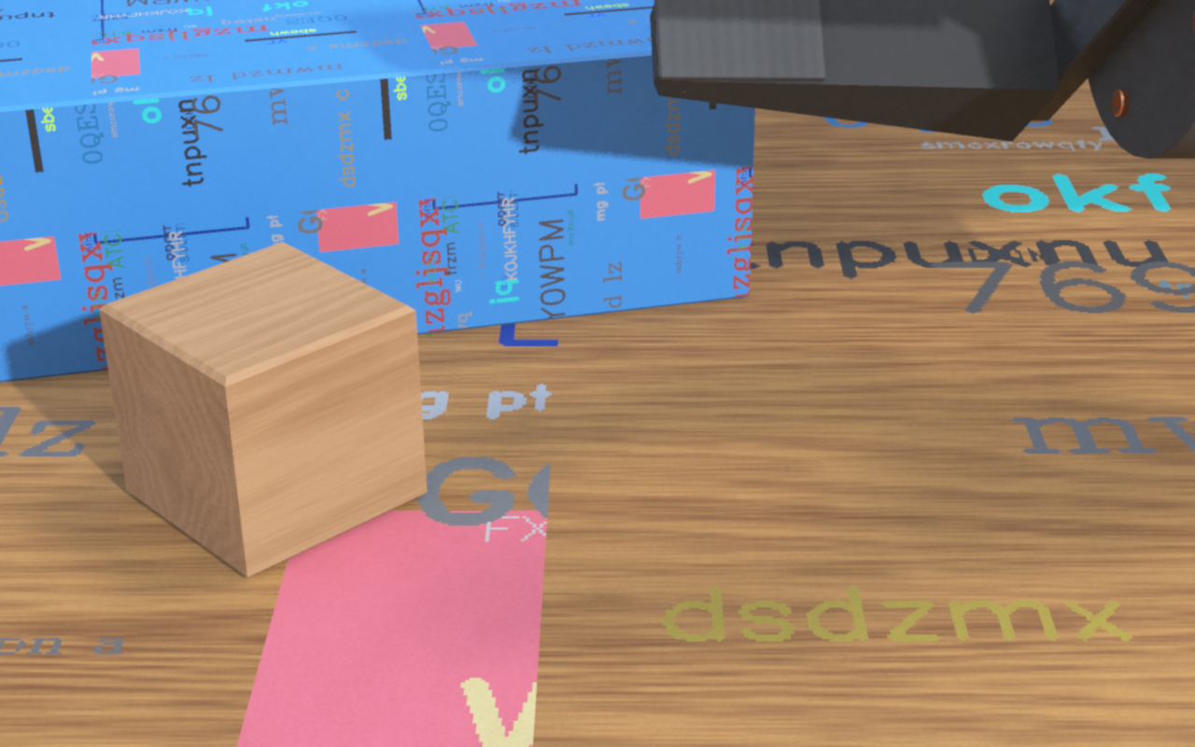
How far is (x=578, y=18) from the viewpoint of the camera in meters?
0.41

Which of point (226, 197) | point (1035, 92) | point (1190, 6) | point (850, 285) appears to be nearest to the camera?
point (1190, 6)

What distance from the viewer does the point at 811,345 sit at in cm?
40.7

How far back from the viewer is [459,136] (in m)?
0.39

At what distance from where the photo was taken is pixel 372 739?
0.961ft

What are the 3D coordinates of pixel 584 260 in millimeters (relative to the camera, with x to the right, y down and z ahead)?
(-3, -25, 413)

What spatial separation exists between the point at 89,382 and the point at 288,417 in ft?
0.29

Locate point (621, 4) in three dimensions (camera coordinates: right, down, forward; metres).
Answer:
(0.005, -0.082, 0.423)

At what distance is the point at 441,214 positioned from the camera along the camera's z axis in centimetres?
40.0

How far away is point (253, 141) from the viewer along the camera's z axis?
383 mm

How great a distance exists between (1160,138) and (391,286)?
164 millimetres

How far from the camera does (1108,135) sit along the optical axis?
0.51 m

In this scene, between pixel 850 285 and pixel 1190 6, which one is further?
pixel 850 285

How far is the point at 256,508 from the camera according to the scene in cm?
32.6

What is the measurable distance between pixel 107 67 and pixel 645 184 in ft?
0.38

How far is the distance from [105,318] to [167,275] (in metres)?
0.06

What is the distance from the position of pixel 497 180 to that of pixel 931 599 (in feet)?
0.44

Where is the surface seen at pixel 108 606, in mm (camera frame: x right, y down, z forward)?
(-84, 40, 325)

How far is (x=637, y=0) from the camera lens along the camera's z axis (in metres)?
0.42

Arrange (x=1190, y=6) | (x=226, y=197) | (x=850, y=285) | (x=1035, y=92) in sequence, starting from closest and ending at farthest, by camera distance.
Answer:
(x=1190, y=6) < (x=1035, y=92) < (x=226, y=197) < (x=850, y=285)

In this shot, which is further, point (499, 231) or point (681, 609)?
point (499, 231)

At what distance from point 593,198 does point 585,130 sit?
0.02 meters
